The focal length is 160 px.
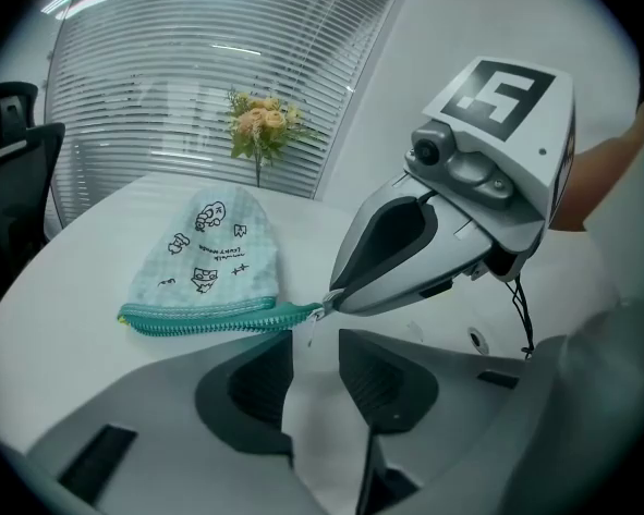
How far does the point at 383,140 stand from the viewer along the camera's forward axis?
1.521 feet

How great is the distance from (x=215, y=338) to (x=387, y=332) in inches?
7.92

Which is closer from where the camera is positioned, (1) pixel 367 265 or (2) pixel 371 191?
(1) pixel 367 265

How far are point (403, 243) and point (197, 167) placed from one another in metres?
0.568

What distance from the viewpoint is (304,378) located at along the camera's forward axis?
5.00 inches

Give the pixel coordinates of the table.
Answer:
(94,233)

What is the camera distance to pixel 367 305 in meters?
0.099

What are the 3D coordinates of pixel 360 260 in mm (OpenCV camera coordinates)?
(28, 3, 119)

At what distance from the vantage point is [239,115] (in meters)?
0.296

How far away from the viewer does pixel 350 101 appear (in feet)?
1.222

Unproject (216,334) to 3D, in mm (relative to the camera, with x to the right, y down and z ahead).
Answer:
(-102, 76, 136)

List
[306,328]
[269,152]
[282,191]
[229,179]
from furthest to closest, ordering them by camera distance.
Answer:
1. [282,191]
2. [229,179]
3. [269,152]
4. [306,328]

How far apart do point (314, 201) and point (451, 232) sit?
497mm

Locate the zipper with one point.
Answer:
(208,322)

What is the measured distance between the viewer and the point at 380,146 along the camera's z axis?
47.5 cm

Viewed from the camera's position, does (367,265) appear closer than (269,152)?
Yes

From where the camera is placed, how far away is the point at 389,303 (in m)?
0.092

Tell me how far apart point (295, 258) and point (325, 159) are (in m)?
0.406

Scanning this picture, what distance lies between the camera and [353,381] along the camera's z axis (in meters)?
0.084

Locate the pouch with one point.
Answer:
(208,248)
